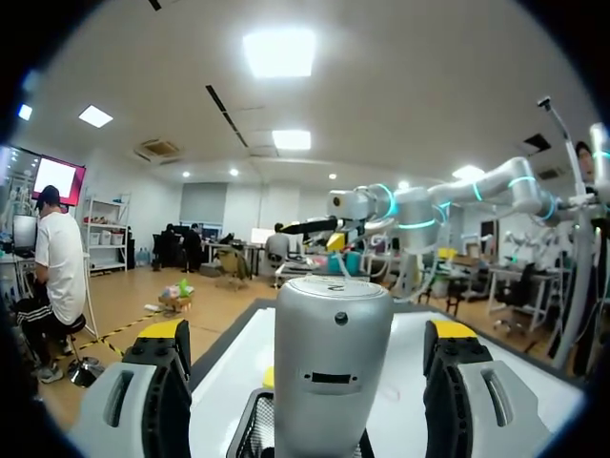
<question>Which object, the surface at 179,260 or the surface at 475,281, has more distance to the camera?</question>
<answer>The surface at 179,260</answer>
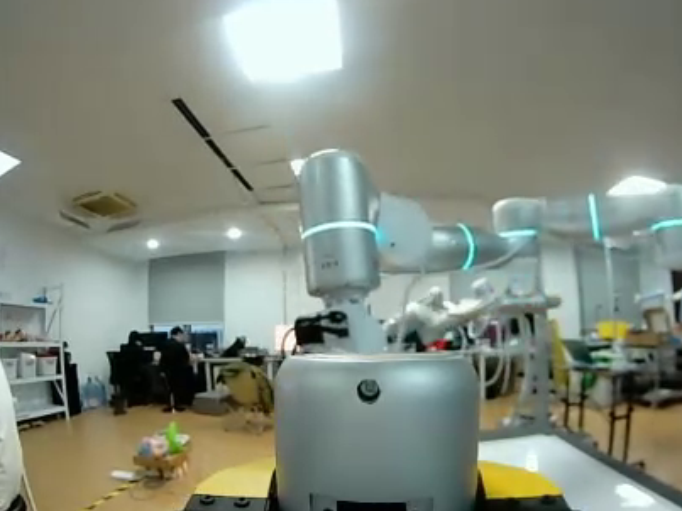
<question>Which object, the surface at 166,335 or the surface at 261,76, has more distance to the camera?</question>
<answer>The surface at 166,335</answer>
